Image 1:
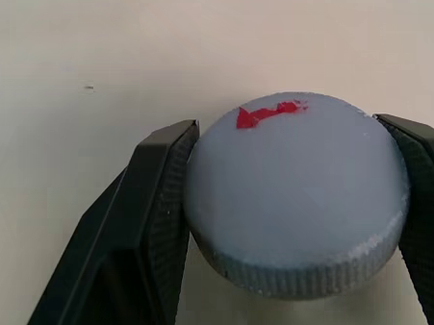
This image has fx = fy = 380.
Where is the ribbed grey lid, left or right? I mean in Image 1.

Right

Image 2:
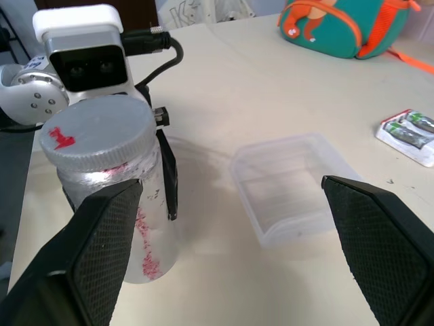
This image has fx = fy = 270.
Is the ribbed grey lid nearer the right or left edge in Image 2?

Left

